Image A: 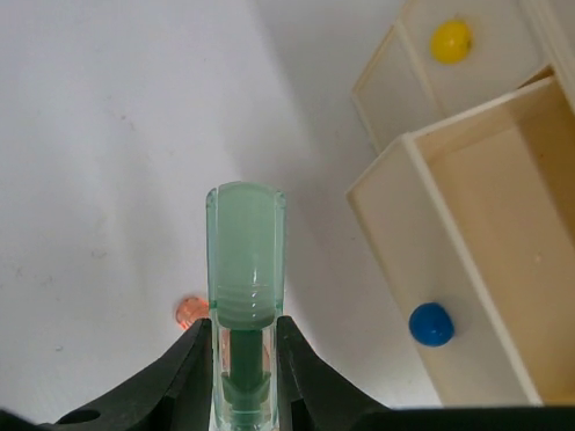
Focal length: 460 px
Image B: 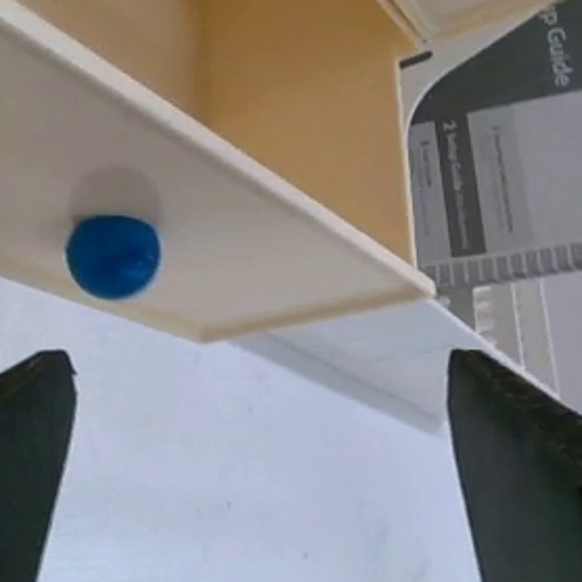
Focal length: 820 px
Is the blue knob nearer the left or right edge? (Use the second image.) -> left
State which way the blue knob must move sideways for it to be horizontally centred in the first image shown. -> left
